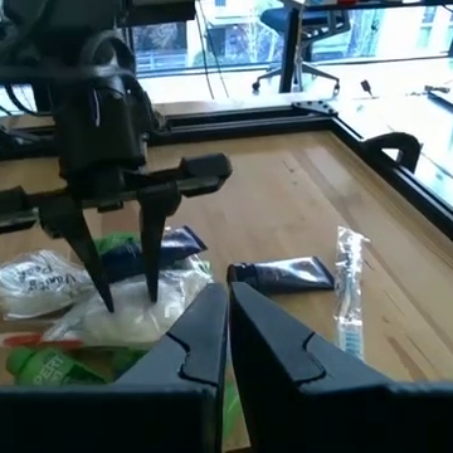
<question>Measure the width of the dark blue tube at 279,272 from the image. A rough figure will do. Tell me briefly.</question>
<answer>The dark blue tube at 279,272: about 3 cm.</answer>
<question>Report the depth value at the dark blue tube at 279,272. A rough figure will do. Tell me briefly.</question>
<answer>I'd estimate 38 cm.</answer>
